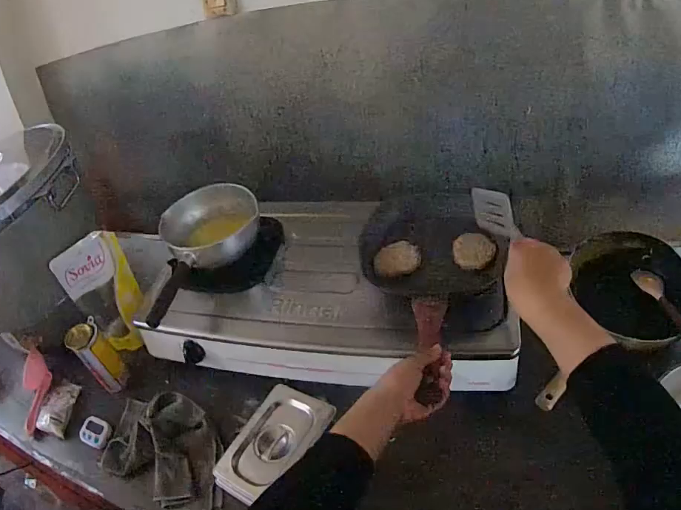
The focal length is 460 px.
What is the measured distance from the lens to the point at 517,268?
0.492 m

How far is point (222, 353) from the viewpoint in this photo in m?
0.791

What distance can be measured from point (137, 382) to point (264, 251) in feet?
1.239

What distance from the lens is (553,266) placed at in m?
0.474

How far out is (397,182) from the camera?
3.491 ft

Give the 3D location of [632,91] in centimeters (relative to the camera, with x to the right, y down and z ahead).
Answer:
(61.1, -33.2, 76.6)

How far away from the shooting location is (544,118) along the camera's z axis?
2.853 ft

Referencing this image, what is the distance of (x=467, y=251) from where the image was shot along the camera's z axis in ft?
2.420

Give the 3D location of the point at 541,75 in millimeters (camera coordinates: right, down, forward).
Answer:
(410, -365, 815)

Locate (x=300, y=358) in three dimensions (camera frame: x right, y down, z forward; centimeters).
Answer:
(-7.1, 17.9, 77.4)

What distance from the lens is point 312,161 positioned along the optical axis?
1073 millimetres

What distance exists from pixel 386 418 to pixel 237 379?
0.400 metres

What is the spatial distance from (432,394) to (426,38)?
68.4 centimetres

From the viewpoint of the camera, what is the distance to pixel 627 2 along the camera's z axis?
0.641 meters

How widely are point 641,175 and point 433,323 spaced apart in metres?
0.696

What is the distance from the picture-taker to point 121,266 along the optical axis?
0.857 m
